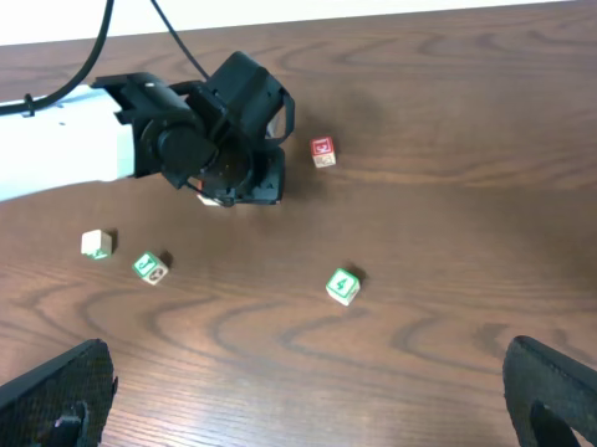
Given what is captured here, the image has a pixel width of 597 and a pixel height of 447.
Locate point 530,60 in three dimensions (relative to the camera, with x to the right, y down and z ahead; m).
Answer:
(0.348, -0.245, 0.596)

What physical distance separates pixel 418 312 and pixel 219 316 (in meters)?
0.252

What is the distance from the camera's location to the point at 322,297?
0.511 meters

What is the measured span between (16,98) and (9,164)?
0.721 m

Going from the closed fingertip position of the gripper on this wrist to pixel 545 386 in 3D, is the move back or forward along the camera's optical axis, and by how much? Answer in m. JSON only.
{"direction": "back", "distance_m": 0.017}

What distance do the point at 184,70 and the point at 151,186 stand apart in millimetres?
250

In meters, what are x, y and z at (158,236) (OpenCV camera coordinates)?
(-0.209, 0.019, 0.604)

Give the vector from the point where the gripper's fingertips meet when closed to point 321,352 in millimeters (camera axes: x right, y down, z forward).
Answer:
(27, 120, 388)

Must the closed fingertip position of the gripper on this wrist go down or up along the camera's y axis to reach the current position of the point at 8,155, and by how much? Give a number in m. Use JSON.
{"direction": "up", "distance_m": 0.078}

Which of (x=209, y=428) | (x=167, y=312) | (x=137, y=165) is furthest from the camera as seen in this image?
(x=167, y=312)

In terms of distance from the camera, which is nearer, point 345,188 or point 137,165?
point 137,165

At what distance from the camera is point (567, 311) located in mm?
444

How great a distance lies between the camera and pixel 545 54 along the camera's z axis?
595 millimetres

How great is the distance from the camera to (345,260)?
0.526 metres

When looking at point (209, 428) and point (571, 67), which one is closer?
point (209, 428)

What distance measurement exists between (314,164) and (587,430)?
547 mm

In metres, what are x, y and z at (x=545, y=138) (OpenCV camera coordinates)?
(0.334, -0.115, 0.538)

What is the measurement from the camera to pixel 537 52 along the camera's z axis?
1.968 feet

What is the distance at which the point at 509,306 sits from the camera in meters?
0.459

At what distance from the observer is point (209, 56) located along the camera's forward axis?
0.751 m

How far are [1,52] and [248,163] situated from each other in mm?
855

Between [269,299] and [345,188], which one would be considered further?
[345,188]

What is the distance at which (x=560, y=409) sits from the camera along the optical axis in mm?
73

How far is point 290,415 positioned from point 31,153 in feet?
1.213

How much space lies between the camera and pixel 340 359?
0.475m

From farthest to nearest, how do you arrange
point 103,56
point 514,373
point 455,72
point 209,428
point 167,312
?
point 103,56
point 455,72
point 167,312
point 209,428
point 514,373

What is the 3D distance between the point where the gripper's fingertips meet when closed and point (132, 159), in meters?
0.268
